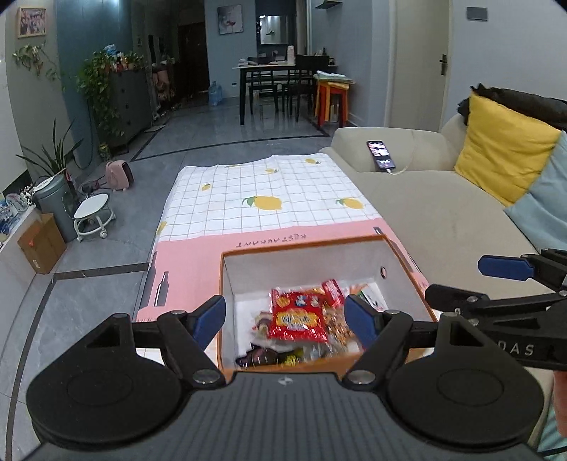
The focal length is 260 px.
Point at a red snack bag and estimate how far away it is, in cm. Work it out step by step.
Pixel: (298, 319)
Endpoints: (272, 314), (323, 317)
Apparent span = sqrt((323 - 272)**2 + (317 - 314)**2) = 51 px
True span ~ 8.2 cm
Distance = focal length * true span / apparent span = 260 * 8.2 / 51 = 41.8 cm
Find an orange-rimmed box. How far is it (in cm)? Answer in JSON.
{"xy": [251, 272], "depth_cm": 46.1}
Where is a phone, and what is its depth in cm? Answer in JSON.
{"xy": [382, 160], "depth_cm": 94.9}
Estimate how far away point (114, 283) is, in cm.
102.9
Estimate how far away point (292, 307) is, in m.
0.420
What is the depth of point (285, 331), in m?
0.378
